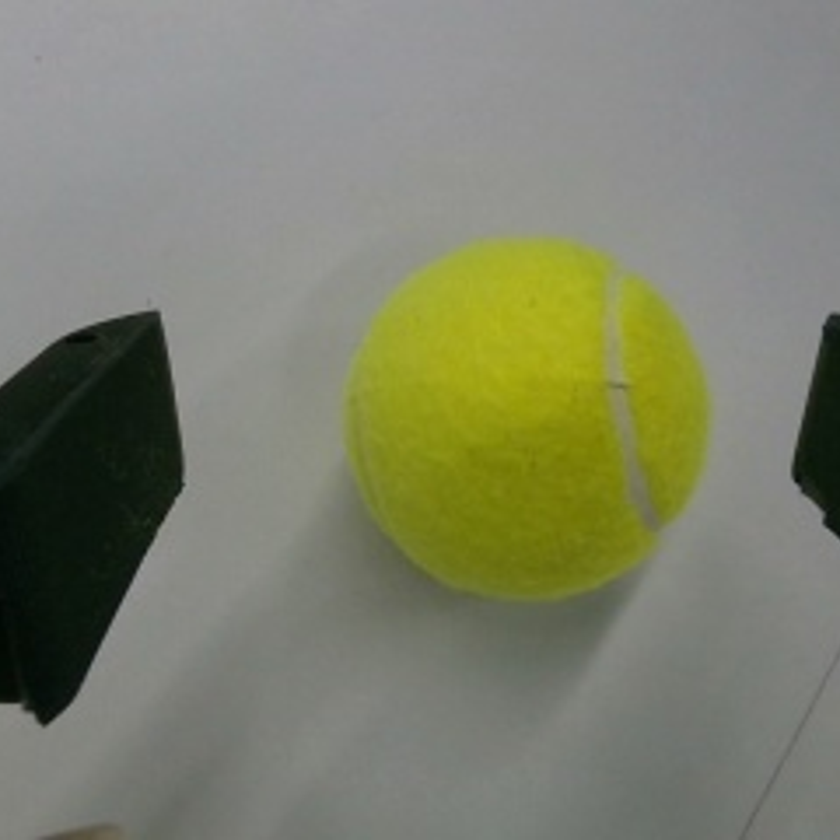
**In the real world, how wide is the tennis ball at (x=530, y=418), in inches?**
2.4 in, roughly.

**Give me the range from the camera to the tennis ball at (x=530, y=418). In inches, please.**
Close to 4.4 in.

